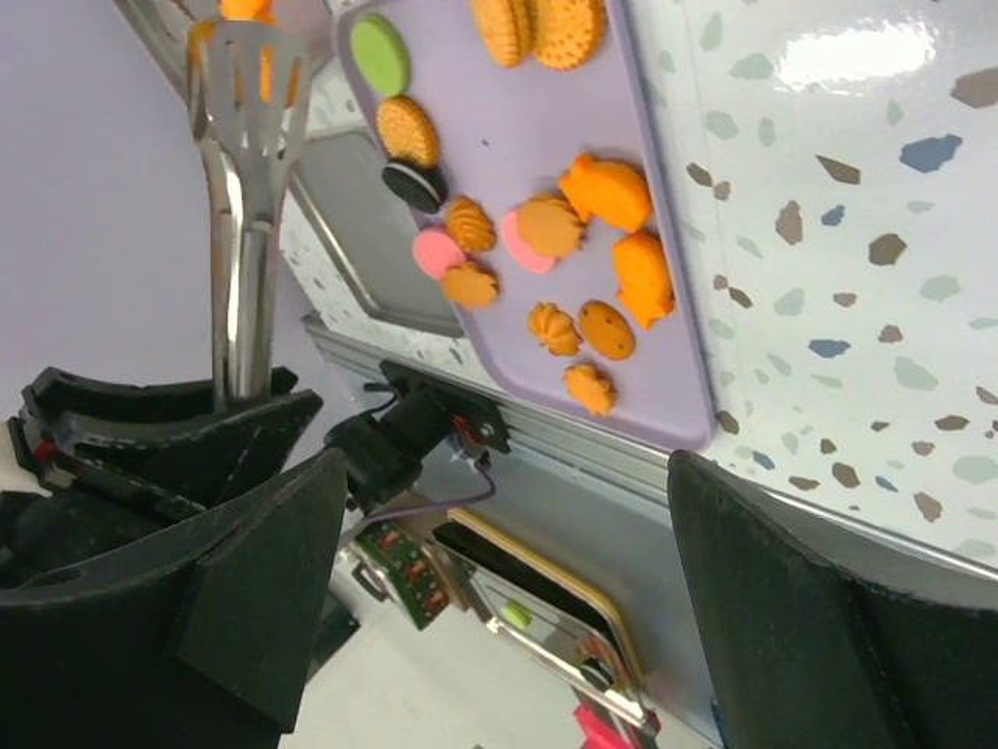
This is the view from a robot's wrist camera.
What about the round chip cookie near x=407, y=131, within 18 cm of the jaw tips? (Y/N)
N

What distance is the lilac tray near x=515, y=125 from the robot's fingertips? Round it.
roughly 24 cm

The orange flower cookie near x=590, y=389, left of the hand or right of it?
right

